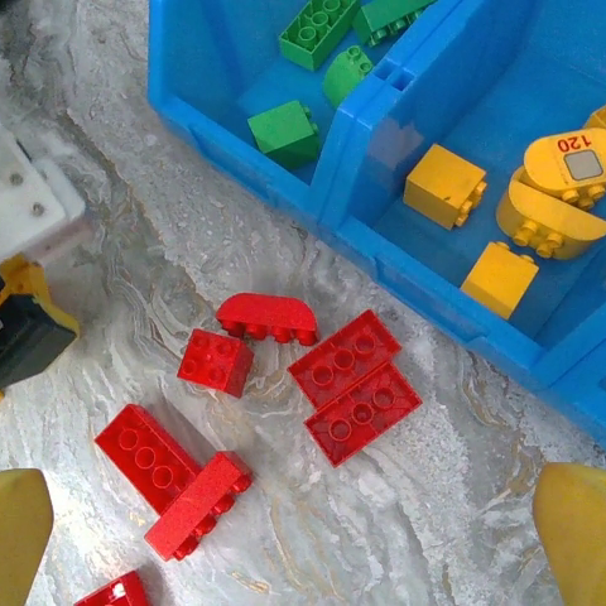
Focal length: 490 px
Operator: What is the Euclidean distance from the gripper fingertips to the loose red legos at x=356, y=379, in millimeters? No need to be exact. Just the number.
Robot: 205
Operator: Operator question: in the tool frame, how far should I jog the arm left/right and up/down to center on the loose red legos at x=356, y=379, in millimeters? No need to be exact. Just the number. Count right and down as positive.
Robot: 40, 95
